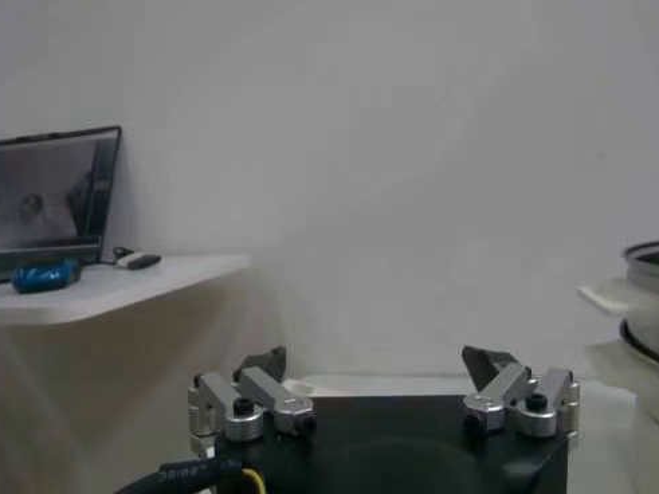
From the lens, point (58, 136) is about 81.1 cm away.
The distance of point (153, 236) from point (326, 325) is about 34.4 cm.
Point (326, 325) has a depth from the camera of 72.6 cm.
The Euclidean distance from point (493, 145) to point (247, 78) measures 39.8 cm.
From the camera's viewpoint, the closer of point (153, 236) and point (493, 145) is point (493, 145).
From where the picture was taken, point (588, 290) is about 36.4 cm away.
